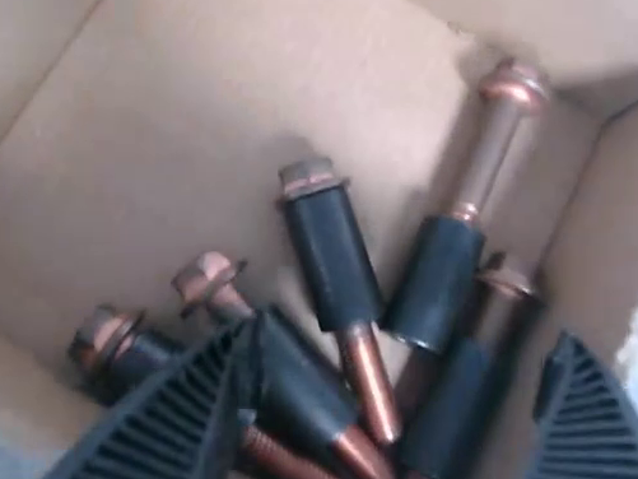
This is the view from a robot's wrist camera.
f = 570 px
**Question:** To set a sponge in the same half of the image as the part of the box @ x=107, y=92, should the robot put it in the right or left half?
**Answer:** left

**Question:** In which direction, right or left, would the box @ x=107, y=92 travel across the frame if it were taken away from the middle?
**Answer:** left

